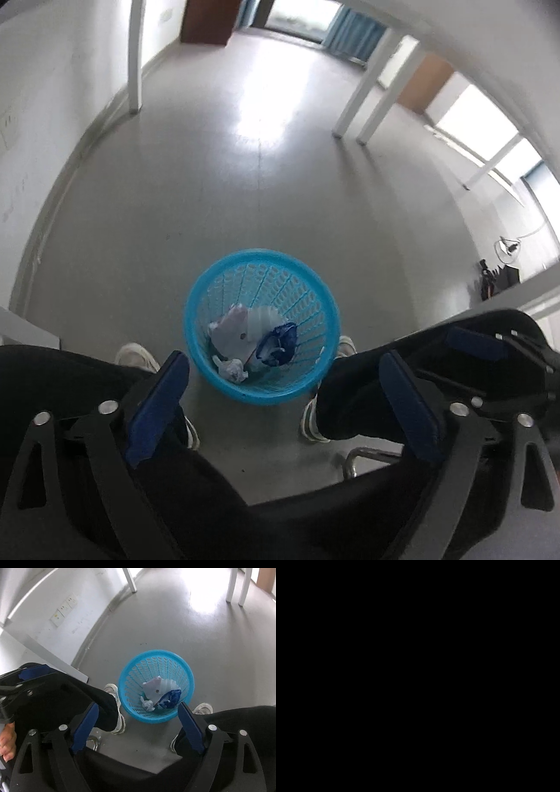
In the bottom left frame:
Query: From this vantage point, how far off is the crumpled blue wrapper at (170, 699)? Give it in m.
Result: 0.494 m
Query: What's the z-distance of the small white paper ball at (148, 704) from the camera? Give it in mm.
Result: 546 mm
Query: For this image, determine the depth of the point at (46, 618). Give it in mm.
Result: 481 mm
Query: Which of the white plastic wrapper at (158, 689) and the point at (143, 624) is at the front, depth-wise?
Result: the white plastic wrapper at (158, 689)
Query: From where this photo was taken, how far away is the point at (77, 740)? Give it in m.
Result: 0.070 m
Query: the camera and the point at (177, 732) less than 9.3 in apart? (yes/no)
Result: no
